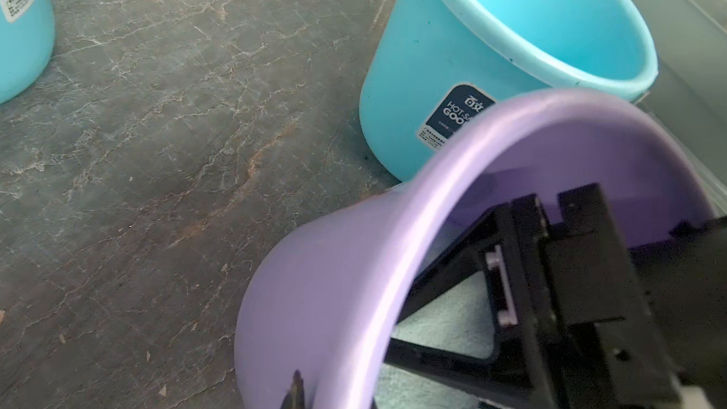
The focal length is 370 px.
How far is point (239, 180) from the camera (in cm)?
33.2
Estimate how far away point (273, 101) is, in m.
0.387
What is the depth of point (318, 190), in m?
0.354
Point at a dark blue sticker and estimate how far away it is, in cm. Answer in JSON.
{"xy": [464, 101], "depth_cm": 27.4}
